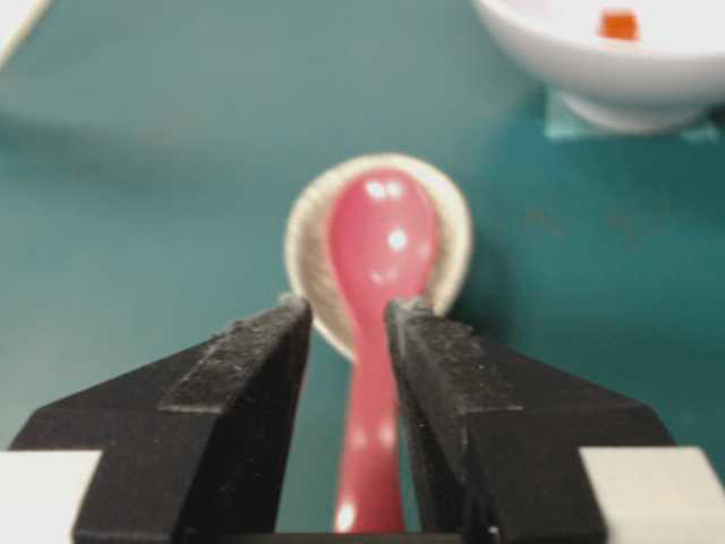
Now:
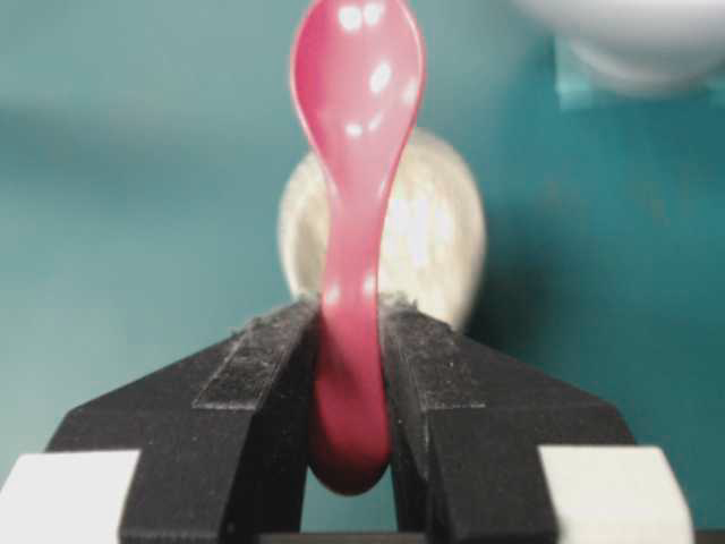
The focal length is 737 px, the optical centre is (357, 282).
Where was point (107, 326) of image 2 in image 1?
[127, 319]
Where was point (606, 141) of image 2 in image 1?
[592, 174]
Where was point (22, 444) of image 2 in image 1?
hidden
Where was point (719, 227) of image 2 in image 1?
[690, 255]
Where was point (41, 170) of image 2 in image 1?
[73, 177]
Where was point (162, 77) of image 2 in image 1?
[189, 98]
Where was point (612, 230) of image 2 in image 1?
[593, 253]
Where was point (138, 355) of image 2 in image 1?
[155, 345]
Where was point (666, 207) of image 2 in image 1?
[643, 235]
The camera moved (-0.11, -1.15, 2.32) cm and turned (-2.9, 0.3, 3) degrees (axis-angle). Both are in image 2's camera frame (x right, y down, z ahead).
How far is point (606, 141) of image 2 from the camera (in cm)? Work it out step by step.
Match in image 1: (592, 174)
Lens distortion: small
With the camera's turn undone = (592, 174) rotated by (2.9, -0.3, -3) degrees = (583, 124)
Shift in x = 583 − 606 = -23 px
Pixels from centre = 583 − 357 = 226 px
Depth = (focal length × move right − pixels from centre × move ahead) ÷ shift = (737 × (-0.11) − 226 × 2.32) ÷ (-23) = (-81.07 − 524.32) ÷ (-23) = -605.39 ÷ (-23) = 26.3 cm
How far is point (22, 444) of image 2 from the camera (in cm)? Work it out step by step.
Match in image 1: hidden, so can't triangulate
Depth by eye ≈ 23.7 cm
